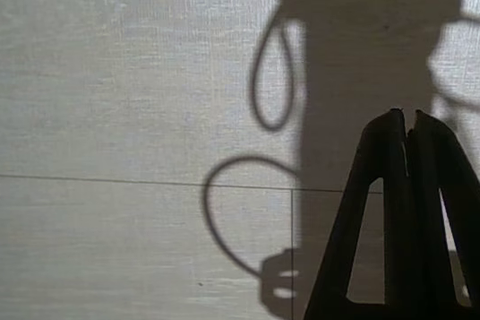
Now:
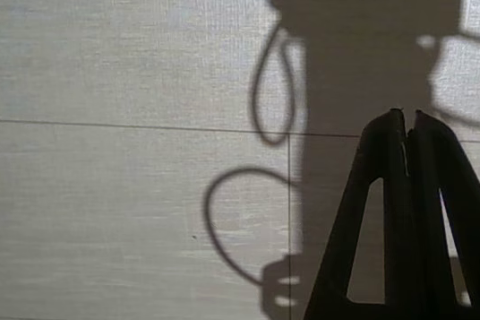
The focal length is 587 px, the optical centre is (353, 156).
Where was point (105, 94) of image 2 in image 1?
[115, 152]
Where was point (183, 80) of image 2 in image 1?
[190, 139]
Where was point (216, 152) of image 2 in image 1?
[222, 206]
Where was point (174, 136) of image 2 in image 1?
[181, 191]
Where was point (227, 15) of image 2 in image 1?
[232, 80]
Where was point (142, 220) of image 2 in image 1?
[151, 269]
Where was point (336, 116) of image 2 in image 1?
[337, 173]
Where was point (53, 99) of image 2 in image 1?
[65, 157]
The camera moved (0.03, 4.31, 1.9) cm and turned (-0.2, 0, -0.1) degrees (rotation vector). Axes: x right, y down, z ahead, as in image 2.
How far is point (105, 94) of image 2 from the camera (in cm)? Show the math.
Same point in image 1: (115, 152)
Lens distortion: small
Corrected for the turn = (115, 152) rotated by (0.2, 0, 0.1) degrees = (115, 150)
Shift in y = 150 − 94 = 56 px
Pixels from centre = 150 − 156 = -6 px
Depth = (focal length × move down − pixels from centre × move ahead) / shift = (587 × 4.31 − (-6) × 1.9) / 56 = (2529.97 − (-11.4)) / 56 = 2541.37 / 56 = 45.4 cm
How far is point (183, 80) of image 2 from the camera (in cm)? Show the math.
Same point in image 1: (190, 139)
Lens distortion: small
Corrected for the turn = (190, 139) rotated by (0.2, 0, 0.1) degrees = (190, 137)
Shift in y = 137 − 80 = 57 px
Pixels from centre = 137 − 156 = -19 px
Depth = (focal length × move down − pixels from centre × move ahead) / shift = (587 × 4.31 − (-19) × 1.9) / 57 = (2529.97 − (-36.1)) / 57 = 2566.07 / 57 = 45.0 cm
